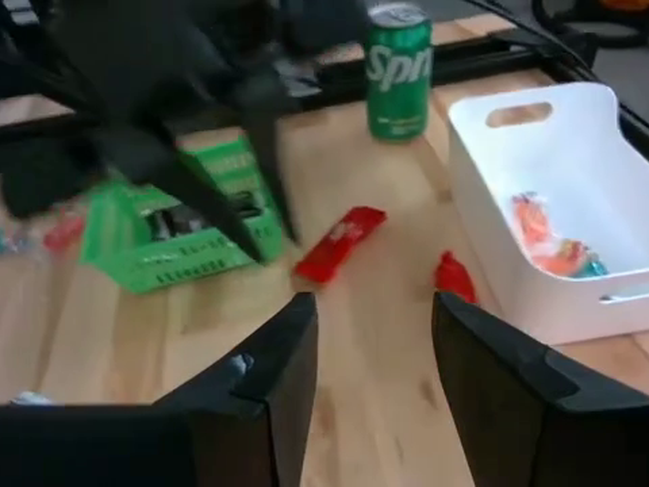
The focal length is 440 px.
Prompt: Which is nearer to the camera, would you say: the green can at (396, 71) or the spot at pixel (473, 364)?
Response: The spot at pixel (473, 364)

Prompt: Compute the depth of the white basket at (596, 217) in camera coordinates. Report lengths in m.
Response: Approx. 0.353 metres

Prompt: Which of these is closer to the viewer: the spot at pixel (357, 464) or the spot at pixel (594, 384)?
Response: The spot at pixel (594, 384)

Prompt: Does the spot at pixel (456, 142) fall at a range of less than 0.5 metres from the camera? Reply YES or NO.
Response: YES

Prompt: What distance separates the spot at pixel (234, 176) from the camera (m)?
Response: Approx. 0.414 metres

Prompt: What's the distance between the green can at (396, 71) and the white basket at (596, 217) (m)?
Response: Approx. 0.213 metres

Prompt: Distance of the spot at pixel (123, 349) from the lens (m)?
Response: Approx. 0.327 metres

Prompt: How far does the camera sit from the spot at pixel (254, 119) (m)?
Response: Approx. 0.204 metres

